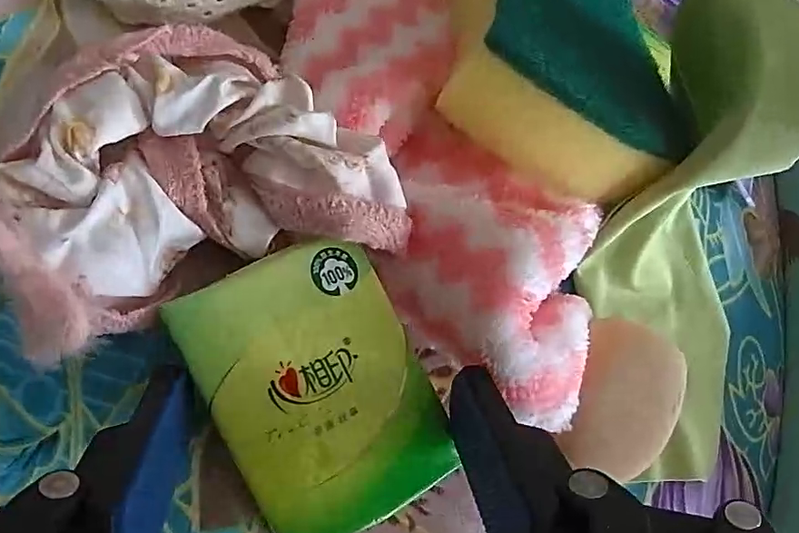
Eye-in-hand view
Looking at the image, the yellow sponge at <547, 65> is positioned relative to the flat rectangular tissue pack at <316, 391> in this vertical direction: up.
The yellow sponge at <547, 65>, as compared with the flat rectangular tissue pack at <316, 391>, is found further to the right in the image.
